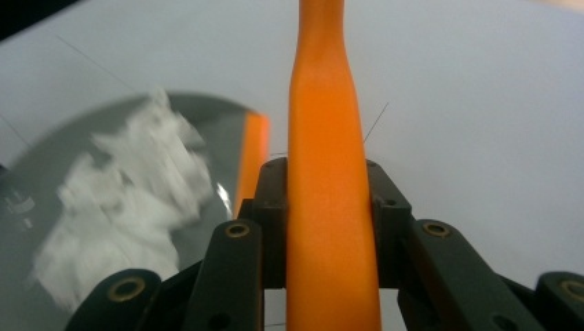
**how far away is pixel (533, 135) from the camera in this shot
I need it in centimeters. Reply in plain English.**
In this image, the depth of pixel (533, 135) is roughly 20.2 centimeters.

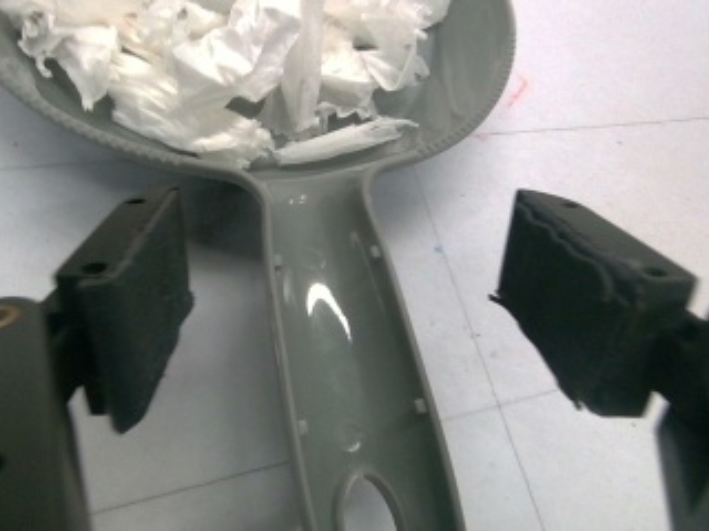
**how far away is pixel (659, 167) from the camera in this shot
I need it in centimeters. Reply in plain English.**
In this image, the depth of pixel (659, 167) is roughly 19.8 centimeters.

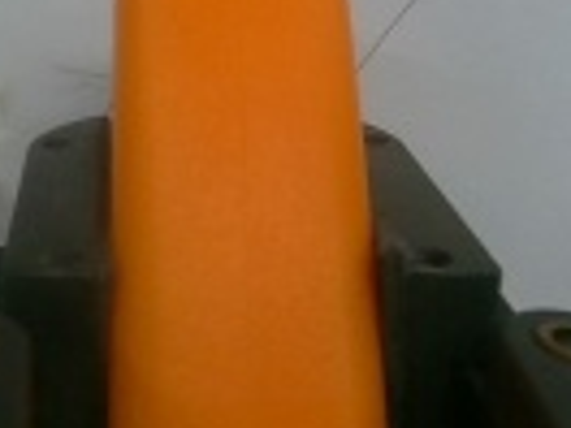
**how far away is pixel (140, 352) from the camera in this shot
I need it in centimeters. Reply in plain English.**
In this image, the depth of pixel (140, 352) is roughly 7.7 centimeters.

